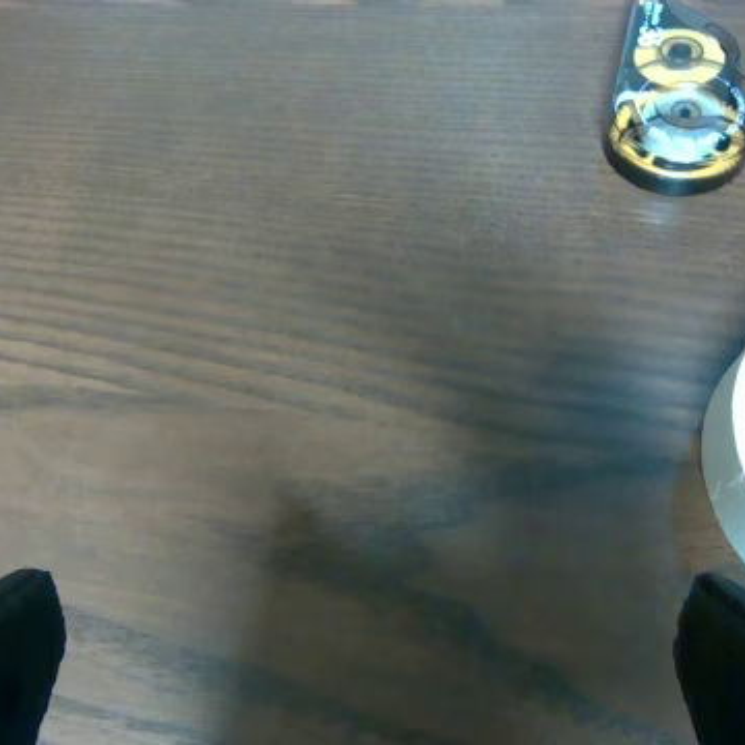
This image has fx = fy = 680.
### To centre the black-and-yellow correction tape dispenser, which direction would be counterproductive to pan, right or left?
Left.

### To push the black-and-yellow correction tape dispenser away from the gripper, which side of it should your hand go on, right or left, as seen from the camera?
Left.

